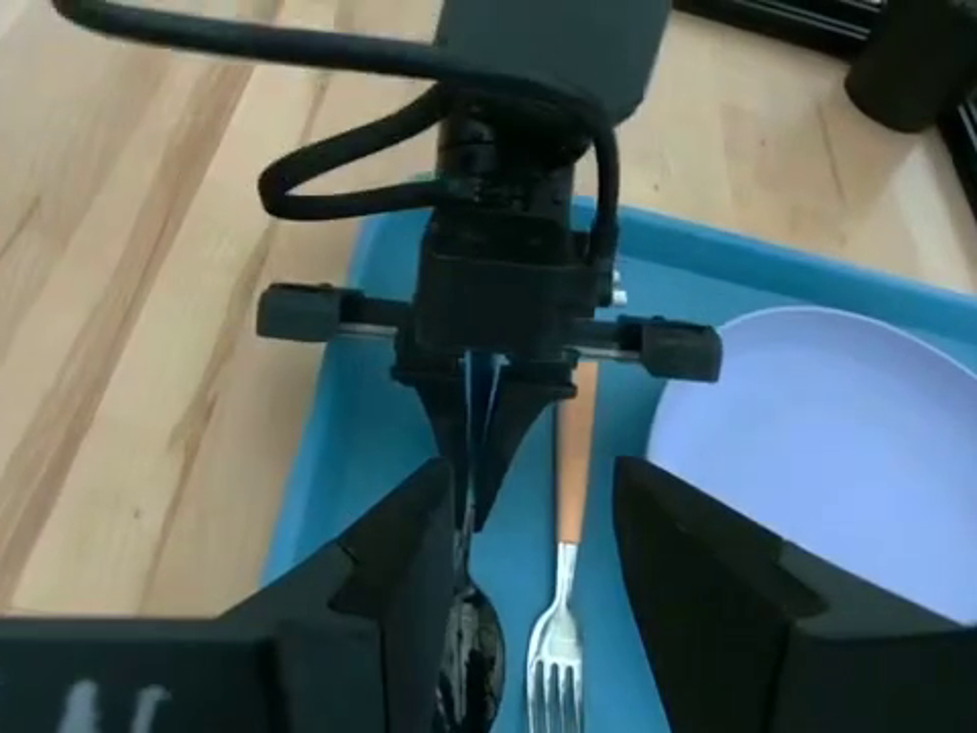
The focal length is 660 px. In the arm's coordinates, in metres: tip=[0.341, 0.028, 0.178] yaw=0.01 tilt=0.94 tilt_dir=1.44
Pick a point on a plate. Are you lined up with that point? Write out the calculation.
Plate: at (851, 438)
Going straight down, the gripper lands at: (409, 654)
Error right in the image ≈ 0.226 m
Error up in the image ≈ 0.112 m
Image right, in the arm's axes = (cos(yaw), sin(yaw)) = (cos(0.01), sin(0.01)) = (1.000, 0.010)
Image up, in the arm's axes = (-sin(yaw), cos(yaw)) = (-0.010, 1.000)
Move = error right × image right + error up × image up = 0.226 × (1.000, 0.010) + 0.112 × (-0.010, 1.000) = (0.225, 0.114) m
Target = tip + move = (0.341, 0.028) + (0.225, 0.114) = (0.566, 0.142) m
Distance to move = √(0.225² + 0.114²) = 0.252 m
Lined up (within 0.02 m)? 0.252 ≥ 0.02, so no
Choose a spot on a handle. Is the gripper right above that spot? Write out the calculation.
Handle: at (575, 428)
Going straight down, the gripper lands at: (409, 654)
Error right in the image ≈ 0.071 m
Error up in the image ≈ 0.099 m
Image right, in the arm's axes = (cos(yaw), sin(yaw)) = (cos(0.01), sin(0.01)) = (1.000, 0.010)
Image up, in the arm's axes = (-sin(yaw), cos(yaw)) = (-0.010, 1.000)
Move = error right × image right + error up × image up = 0.071 × (1.000, 0.010) + 0.099 × (-0.010, 1.000) = (0.070, 0.100) m
Target = tip + move = (0.341, 0.028) + (0.070, 0.100) = (0.411, 0.128) m
Distance to move = √(0.070² + 0.100²) = 0.122 m
Lined up (within 0.02 m)? 0.122 ≥ 0.02, so no
